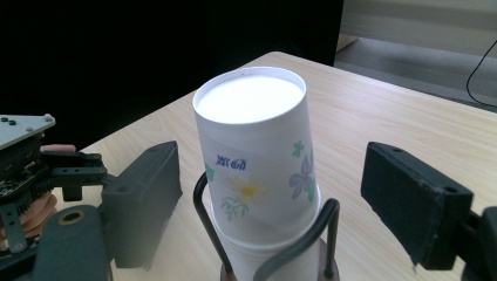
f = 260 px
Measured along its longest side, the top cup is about 10 cm.
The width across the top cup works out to 6 cm.
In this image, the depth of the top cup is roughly 12 cm.
